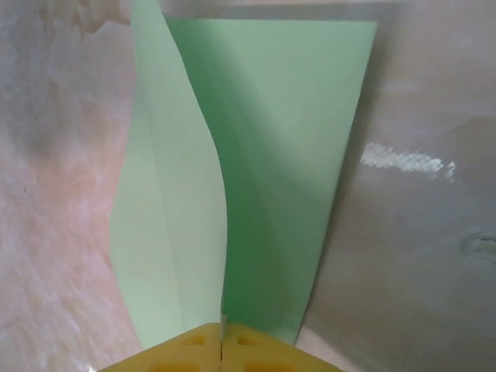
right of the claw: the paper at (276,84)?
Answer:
yes
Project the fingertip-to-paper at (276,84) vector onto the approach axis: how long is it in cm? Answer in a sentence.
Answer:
Along where the gripper points, the separation between its tips and the paper at (276,84) is 3.3 centimeters.
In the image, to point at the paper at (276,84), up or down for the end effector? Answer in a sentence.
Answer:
Aiming the end effector at the paper at (276,84) requires, in the camera image, a move up.
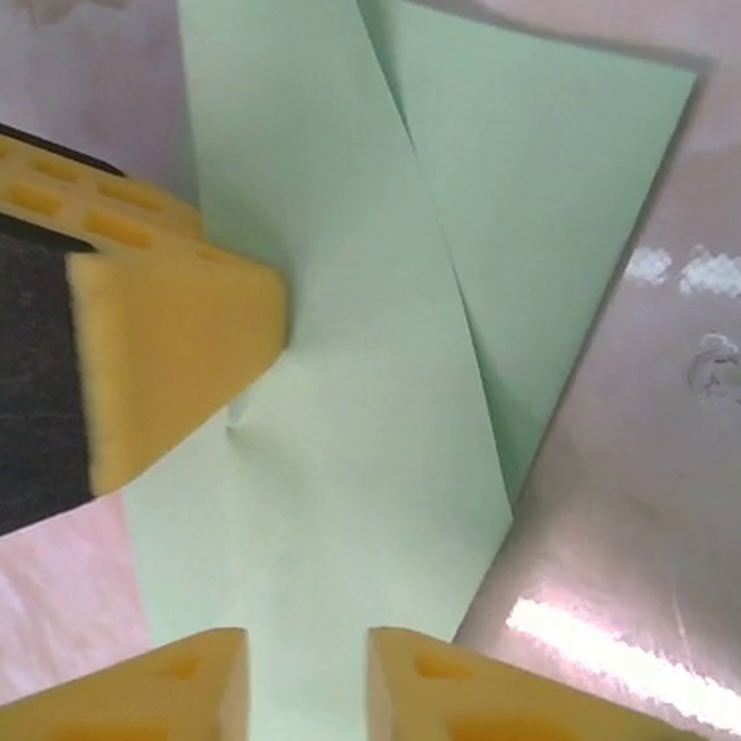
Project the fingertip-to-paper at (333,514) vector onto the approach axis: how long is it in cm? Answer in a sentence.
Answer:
Along where the gripper points, the separation between its tips and the paper at (333,514) is 4.5 centimeters.
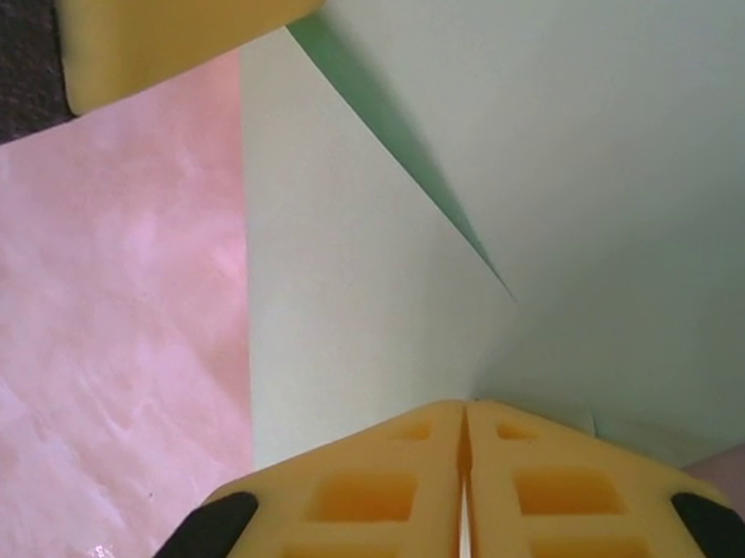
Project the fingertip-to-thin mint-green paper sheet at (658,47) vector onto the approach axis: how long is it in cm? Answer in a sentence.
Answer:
Along where the gripper points, the separation between its tips and the thin mint-green paper sheet is 0.7 centimeters.
